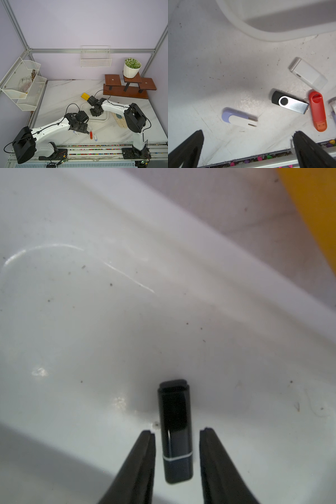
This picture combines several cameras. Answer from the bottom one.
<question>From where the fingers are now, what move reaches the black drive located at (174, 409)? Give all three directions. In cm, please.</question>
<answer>left 0.2 cm, up 0.8 cm, forward 1.1 cm</answer>
